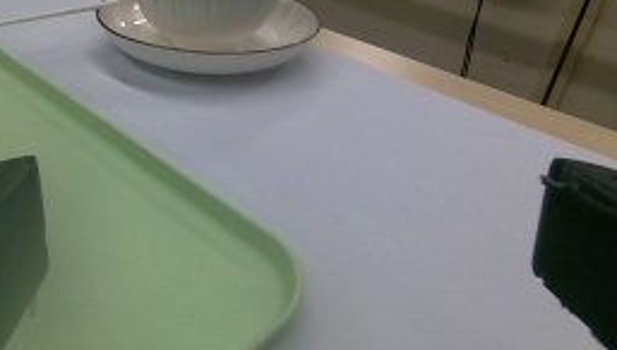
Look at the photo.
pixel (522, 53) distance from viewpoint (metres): 1.456
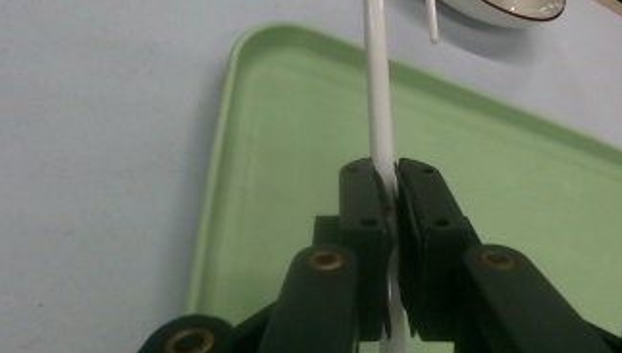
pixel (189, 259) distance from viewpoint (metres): 0.135
